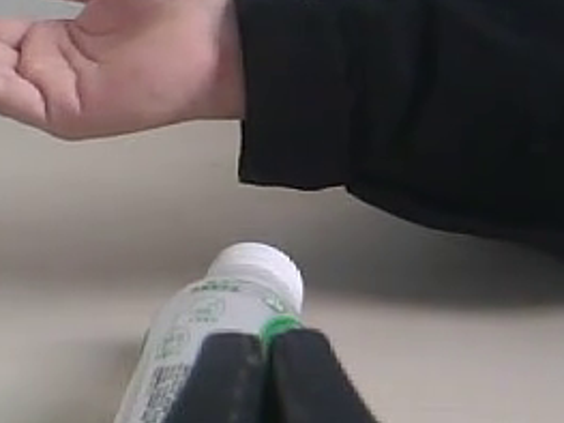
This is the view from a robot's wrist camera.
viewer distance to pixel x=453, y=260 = 0.501 m
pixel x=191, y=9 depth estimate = 0.390 m
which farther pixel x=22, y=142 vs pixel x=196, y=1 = Pixel x=22, y=142
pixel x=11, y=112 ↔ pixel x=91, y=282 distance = 0.128 m
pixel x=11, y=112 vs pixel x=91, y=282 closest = Pixel x=11, y=112
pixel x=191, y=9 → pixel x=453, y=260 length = 0.187 m
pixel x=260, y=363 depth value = 0.108 m
